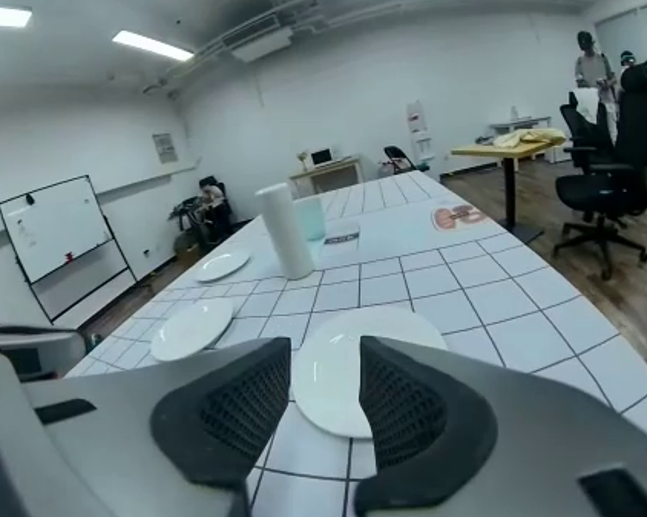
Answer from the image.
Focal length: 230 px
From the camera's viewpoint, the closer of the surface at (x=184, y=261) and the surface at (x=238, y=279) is the surface at (x=238, y=279).
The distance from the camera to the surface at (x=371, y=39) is 2.61 meters.
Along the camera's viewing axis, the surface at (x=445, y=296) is 0.28 meters out.
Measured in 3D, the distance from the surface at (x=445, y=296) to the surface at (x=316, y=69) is 4.13 meters.
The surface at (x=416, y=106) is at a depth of 2.92 meters.
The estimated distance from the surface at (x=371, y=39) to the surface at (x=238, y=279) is 4.15 meters.
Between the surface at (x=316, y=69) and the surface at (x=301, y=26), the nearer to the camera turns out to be the surface at (x=301, y=26).
